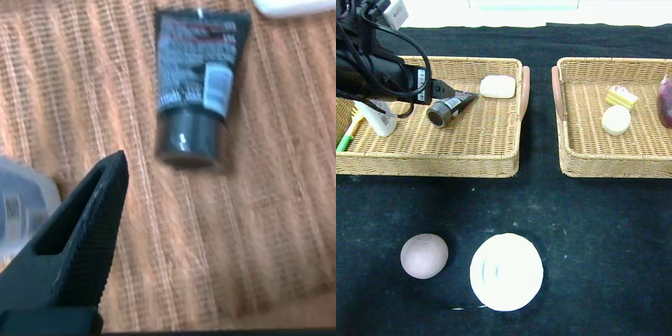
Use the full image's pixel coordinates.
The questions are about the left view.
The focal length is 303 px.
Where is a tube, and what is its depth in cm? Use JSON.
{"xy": [195, 79], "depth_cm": 20.2}
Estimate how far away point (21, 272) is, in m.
0.07
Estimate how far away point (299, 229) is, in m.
0.23
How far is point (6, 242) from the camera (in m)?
0.15
